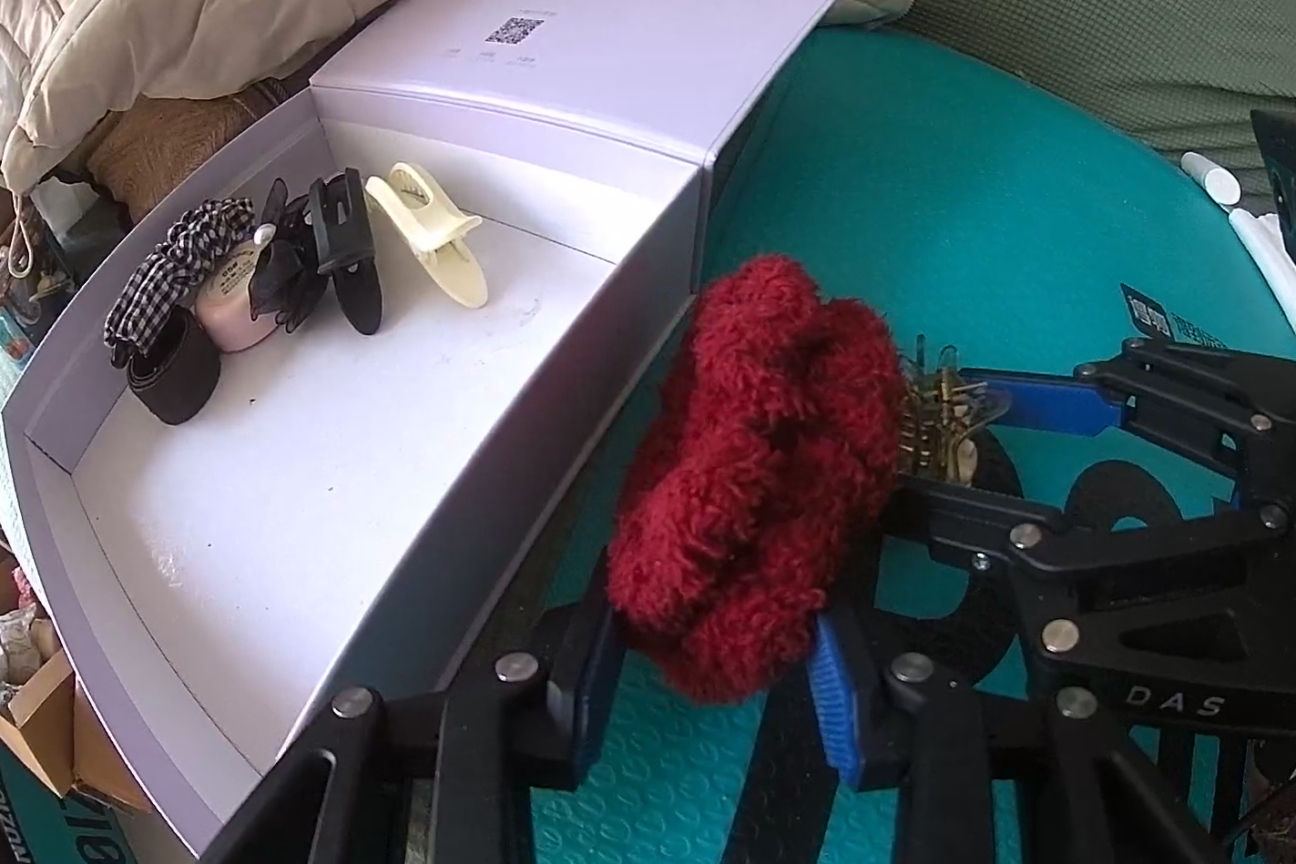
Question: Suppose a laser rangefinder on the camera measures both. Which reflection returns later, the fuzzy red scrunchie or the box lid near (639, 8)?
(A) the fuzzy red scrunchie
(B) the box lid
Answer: (B) the box lid

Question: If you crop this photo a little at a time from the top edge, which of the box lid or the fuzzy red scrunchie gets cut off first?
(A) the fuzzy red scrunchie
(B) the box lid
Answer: (B) the box lid

